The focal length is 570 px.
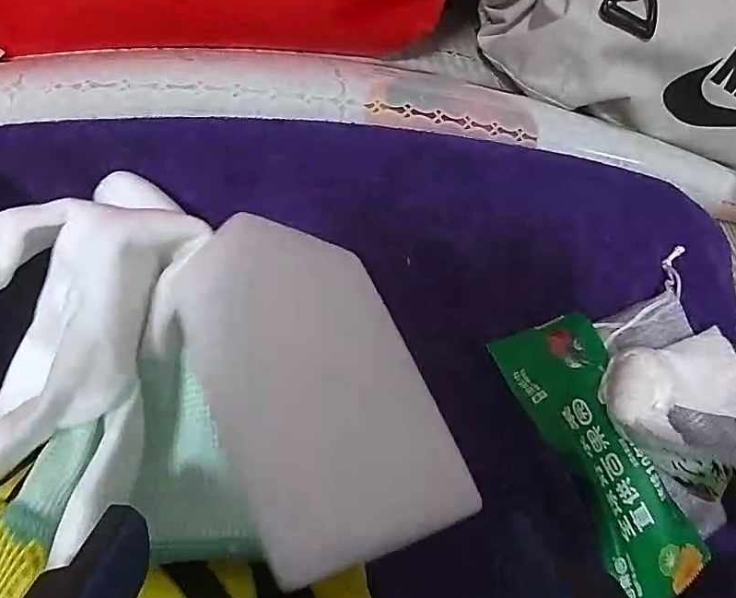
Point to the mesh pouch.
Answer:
(663, 322)

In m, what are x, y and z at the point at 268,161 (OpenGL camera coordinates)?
(-0.035, 0.050, -0.197)

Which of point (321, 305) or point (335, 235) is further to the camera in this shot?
point (335, 235)

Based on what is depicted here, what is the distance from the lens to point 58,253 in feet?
0.397

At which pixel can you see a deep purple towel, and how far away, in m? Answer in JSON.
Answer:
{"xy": [429, 242], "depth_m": 0.228}

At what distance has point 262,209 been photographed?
203 millimetres

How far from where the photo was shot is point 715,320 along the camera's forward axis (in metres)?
0.241

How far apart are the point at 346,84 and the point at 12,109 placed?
0.127 metres

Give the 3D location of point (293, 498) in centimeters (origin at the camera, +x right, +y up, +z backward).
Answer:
(-1.5, -4.0, -10.9)

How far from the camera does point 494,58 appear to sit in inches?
12.12

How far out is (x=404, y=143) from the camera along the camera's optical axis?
0.701 feet

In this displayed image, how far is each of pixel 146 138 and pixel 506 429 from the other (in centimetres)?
16.3

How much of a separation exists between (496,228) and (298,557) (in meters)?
0.170

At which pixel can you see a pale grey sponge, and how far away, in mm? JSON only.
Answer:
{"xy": [328, 390], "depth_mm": 124}

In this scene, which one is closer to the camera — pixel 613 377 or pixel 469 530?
pixel 469 530

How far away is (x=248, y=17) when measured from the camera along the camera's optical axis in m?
0.240

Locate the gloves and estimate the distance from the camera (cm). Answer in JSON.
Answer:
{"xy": [61, 316], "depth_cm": 11.4}

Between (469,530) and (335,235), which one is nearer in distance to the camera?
(469,530)

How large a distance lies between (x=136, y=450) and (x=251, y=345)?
0.035 meters

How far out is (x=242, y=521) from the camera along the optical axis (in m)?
0.129

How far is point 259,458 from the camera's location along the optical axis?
111mm

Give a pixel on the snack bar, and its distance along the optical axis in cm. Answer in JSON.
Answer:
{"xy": [604, 454], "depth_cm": 19.7}
